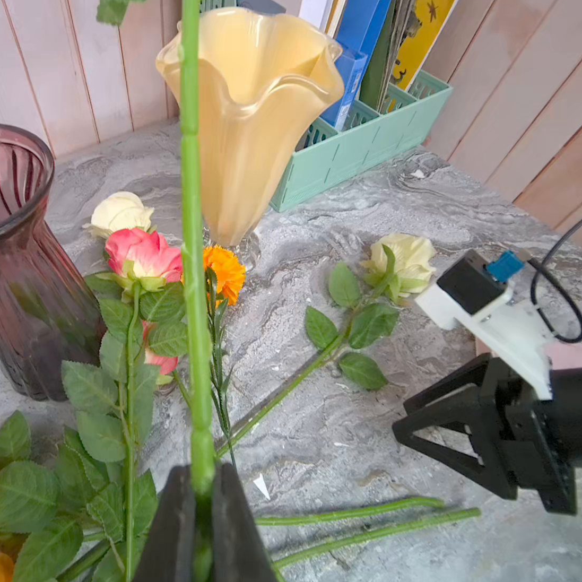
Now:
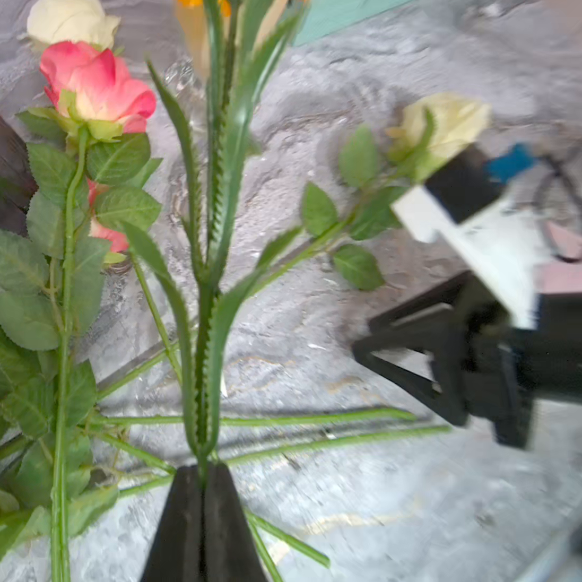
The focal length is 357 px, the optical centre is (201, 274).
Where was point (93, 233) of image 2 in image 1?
[147, 360]
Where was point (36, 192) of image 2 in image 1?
[106, 333]
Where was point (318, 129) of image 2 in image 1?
[308, 267]
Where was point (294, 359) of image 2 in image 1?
[324, 458]
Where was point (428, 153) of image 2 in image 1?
[396, 276]
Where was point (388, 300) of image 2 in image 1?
[394, 396]
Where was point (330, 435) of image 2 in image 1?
[371, 529]
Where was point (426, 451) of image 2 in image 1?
[464, 540]
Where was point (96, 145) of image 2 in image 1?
[146, 294]
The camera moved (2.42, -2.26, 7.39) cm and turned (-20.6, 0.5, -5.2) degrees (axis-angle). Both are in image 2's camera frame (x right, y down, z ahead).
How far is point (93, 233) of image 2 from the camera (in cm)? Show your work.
Same point in image 1: (147, 360)
Lens distortion: small
Without the rotation = (147, 360) rotated by (20.6, -0.5, 5.2) degrees = (143, 225)
Shift in x = 143 - 93 = 50 px
Pixels from centre = 143 - 201 = -58 px
Depth = (focal length * move right - pixels from centre * move ahead) / shift = (357 * 2.42 - (-58) * 7.39) / 50 = (863.94 - (-428.62)) / 50 = 1292.56 / 50 = 25.9 cm
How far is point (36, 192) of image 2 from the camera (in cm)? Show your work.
Same point in image 1: (106, 333)
Lens distortion: small
Without the rotation = (106, 333) rotated by (20.6, -0.5, 5.2) degrees = (103, 194)
Shift in x = 103 - 36 = 67 px
Pixels from centre = 103 - 201 = -98 px
Depth = (focal length * move right - pixels from centre * move ahead) / shift = (357 * 2.42 - (-98) * 7.39) / 67 = (863.94 - (-724.22)) / 67 = 1588.16 / 67 = 23.7 cm
